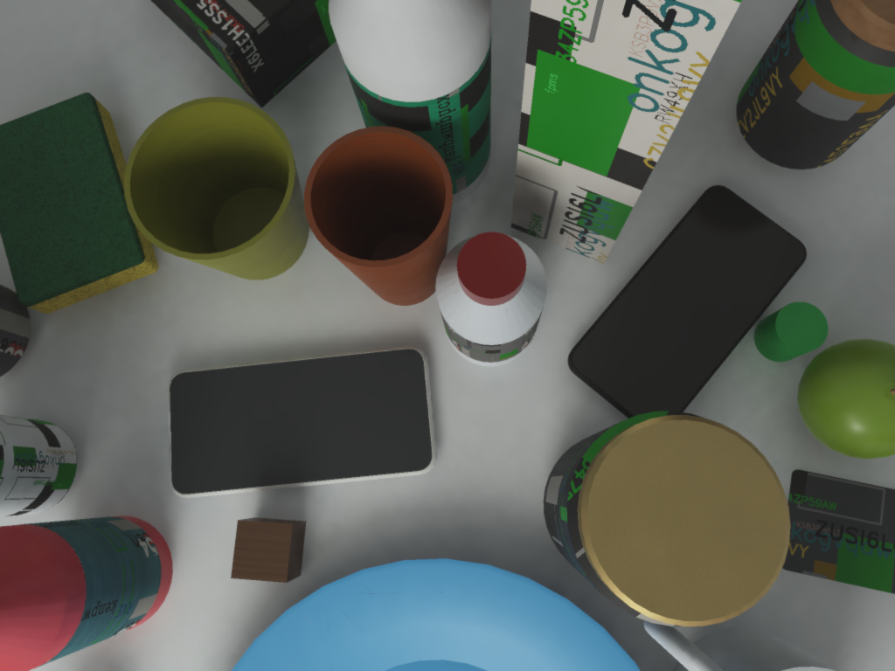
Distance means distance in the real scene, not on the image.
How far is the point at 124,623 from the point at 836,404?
1.213 feet

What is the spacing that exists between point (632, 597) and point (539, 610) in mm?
134

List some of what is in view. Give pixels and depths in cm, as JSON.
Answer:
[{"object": "phone", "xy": [687, 306], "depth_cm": 41.8}, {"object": "sponge", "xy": [67, 206], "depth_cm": 43.2}]

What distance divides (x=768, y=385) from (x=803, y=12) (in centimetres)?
19.2

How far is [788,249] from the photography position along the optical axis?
42.1cm

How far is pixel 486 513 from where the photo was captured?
0.410 meters

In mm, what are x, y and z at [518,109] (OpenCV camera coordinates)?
(44, -139, 456)

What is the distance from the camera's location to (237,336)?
1.433ft

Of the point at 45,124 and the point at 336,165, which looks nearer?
the point at 336,165

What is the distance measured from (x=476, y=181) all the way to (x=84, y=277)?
23.2 centimetres

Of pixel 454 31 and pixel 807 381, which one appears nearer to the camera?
pixel 454 31

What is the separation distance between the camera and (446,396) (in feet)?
1.389

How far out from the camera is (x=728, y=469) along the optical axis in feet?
0.865

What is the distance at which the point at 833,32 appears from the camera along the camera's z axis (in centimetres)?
33.1

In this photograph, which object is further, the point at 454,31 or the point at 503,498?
the point at 503,498

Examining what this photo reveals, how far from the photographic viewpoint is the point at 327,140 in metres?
0.459

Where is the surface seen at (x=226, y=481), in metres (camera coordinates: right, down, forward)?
(-0.123, 0.081, 0.412)

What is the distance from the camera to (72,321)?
0.444 meters
